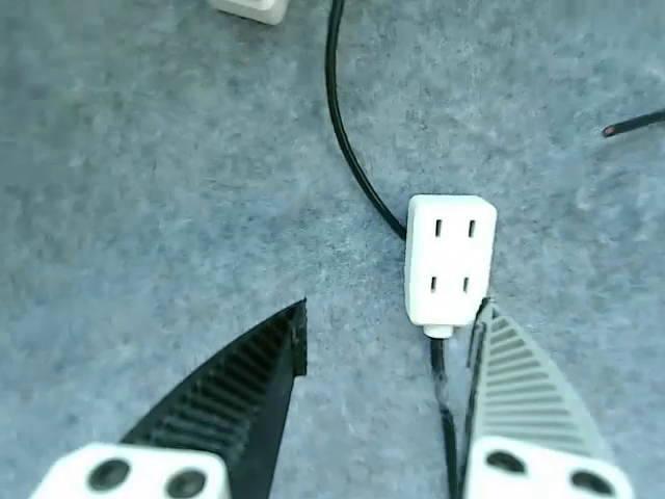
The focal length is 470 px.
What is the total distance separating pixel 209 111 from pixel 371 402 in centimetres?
14.2

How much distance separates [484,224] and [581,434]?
9.9 cm

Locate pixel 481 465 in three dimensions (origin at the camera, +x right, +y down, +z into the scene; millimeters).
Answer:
(23, 34, 73)

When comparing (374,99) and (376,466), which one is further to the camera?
(376,466)

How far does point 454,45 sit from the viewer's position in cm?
17.7

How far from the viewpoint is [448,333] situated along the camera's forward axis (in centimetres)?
18.9

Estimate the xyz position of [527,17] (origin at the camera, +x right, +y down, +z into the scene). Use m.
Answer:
(0.072, -0.085, 0.173)

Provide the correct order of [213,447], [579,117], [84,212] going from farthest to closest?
[84,212]
[579,117]
[213,447]

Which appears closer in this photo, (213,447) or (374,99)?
(213,447)

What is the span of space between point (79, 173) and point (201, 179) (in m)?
0.053

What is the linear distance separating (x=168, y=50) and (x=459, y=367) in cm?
17.7

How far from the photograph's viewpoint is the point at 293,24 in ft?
0.594

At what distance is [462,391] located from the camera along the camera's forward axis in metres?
0.204

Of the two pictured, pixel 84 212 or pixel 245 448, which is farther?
pixel 84 212

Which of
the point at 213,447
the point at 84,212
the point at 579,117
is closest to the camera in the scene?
the point at 213,447

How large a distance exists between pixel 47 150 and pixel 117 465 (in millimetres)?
172

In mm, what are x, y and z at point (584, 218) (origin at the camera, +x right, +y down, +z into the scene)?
(99, -12, 185)

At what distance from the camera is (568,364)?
198mm

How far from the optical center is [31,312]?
0.710ft

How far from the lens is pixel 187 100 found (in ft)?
0.625

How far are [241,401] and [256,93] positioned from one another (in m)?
0.132

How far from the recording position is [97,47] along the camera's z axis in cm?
18.9

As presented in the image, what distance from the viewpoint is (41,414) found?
0.226m
